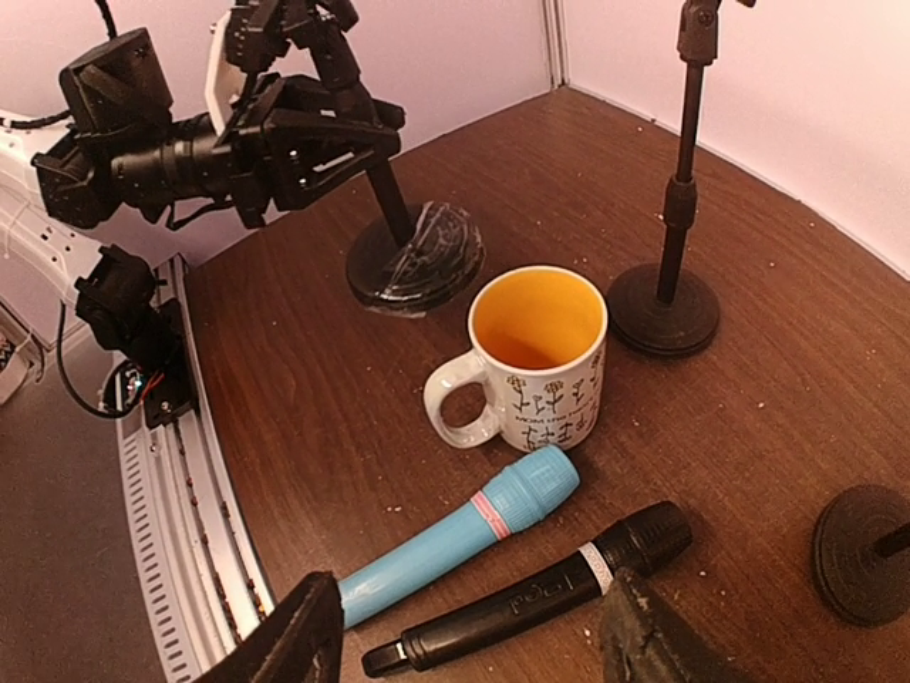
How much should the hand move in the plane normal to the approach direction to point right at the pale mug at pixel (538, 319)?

Right 5.2 cm, down 3.9 cm.

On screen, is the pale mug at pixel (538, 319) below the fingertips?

No.

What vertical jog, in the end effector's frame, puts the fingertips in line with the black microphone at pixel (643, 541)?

Down 13.7 cm.

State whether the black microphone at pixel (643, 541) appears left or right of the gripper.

Right.

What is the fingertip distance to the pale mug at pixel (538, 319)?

About 26.6 cm.

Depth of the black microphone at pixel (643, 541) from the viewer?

About 26.9 cm.

